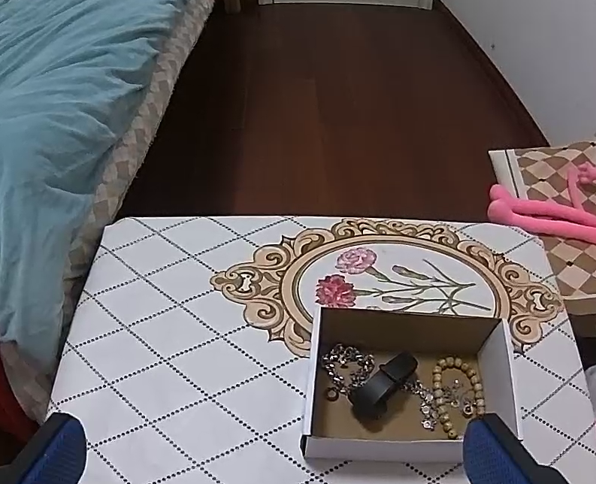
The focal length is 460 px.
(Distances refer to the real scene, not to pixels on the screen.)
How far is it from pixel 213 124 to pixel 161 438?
1242 mm

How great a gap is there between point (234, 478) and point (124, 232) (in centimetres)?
33.4

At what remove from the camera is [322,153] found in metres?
1.37

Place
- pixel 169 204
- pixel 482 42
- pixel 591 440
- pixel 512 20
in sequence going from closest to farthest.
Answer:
pixel 591 440 → pixel 169 204 → pixel 512 20 → pixel 482 42

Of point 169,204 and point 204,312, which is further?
point 169,204

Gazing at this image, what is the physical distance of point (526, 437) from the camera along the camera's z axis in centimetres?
38.4

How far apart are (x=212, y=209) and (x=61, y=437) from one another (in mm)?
1140

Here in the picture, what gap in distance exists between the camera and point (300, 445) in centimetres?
34.9

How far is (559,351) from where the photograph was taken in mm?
445

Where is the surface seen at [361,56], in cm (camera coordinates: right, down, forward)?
(27.2, -77.7, 181.4)

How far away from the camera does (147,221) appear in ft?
1.86

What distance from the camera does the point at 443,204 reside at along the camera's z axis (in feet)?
4.06

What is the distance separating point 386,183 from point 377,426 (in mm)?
966

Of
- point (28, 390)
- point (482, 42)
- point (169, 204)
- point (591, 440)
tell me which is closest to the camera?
point (591, 440)

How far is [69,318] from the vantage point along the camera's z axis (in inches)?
19.01

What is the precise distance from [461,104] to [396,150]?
1.417ft

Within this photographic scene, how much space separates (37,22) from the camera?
799 mm

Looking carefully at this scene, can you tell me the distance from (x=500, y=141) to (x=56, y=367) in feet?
4.84

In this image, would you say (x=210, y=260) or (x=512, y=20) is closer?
(x=210, y=260)

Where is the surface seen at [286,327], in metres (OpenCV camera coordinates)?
(-0.011, 0.087, 0.468)

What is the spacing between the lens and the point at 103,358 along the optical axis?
437mm

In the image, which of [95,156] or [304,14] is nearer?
[95,156]

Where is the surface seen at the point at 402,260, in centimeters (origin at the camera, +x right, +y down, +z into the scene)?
(12.2, 2.0, 52.8)
